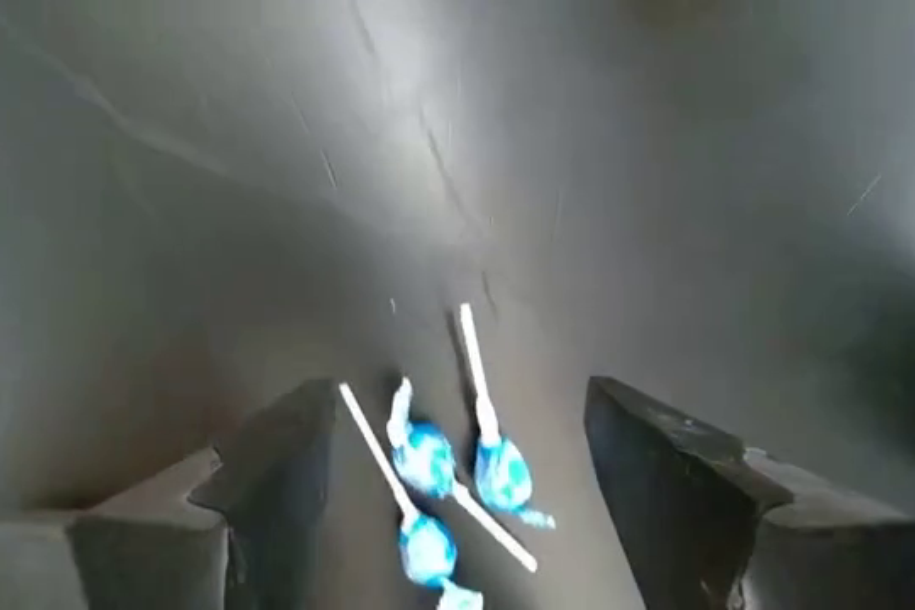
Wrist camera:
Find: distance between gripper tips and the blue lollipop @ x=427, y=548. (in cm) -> The blue lollipop @ x=427, y=548 lies roughly 11.0 centimeters from the fingertips.
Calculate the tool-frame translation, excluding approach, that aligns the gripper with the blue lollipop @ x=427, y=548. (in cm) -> Aligning the claw with the blue lollipop @ x=427, y=548 in the tool frame takes 0.4 centimeters to the left and 9.3 centimeters down.
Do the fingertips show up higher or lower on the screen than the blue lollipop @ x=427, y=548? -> In the photo, the fingertips appear higher than the blue lollipop @ x=427, y=548.
